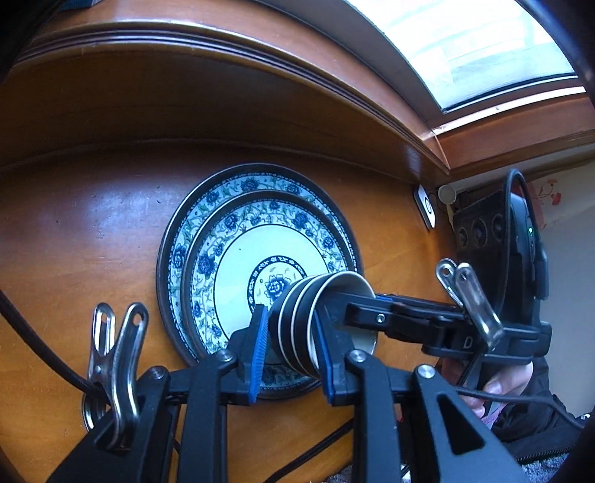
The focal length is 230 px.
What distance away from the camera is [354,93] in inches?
5.34

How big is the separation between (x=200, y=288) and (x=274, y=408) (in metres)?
0.112

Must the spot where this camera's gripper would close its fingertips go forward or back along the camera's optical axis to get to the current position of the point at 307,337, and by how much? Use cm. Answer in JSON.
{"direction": "back", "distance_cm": 2.4}

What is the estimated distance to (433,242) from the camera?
0.441 metres

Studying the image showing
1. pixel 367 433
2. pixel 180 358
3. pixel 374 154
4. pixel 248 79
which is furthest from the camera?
pixel 374 154

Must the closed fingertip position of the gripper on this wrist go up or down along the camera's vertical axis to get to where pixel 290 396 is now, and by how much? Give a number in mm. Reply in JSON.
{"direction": "down", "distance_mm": 68}

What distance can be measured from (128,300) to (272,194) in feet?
0.394

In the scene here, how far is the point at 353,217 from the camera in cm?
25.0

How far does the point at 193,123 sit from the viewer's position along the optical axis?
0.124 m

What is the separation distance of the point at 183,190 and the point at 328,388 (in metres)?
0.140

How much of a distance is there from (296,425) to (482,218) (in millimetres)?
220

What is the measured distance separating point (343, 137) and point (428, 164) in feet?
0.654

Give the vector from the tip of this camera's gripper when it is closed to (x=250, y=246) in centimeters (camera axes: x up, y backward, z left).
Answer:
(3.9, -1.8, 2.6)

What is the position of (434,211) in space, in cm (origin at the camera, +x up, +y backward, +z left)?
(10.6, -49.6, -36.3)

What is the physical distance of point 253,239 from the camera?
15.1 cm

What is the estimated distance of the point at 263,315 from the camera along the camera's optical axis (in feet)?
0.386

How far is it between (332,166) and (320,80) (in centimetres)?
13.3

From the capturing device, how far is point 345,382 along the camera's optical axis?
0.231ft

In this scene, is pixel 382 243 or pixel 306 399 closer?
pixel 306 399

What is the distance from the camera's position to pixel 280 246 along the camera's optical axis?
164 mm

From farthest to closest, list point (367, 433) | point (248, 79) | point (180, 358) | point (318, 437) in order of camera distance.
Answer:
point (318, 437)
point (180, 358)
point (248, 79)
point (367, 433)

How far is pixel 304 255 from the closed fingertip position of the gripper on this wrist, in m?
0.057

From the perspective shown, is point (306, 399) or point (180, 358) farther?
point (306, 399)

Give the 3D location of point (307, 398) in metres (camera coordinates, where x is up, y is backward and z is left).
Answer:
(-0.125, -0.170, -0.014)

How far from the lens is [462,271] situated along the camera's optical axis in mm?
104

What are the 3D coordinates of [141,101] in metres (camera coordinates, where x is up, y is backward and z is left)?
(0.082, -0.083, 0.081)

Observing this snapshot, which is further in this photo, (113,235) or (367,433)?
(113,235)
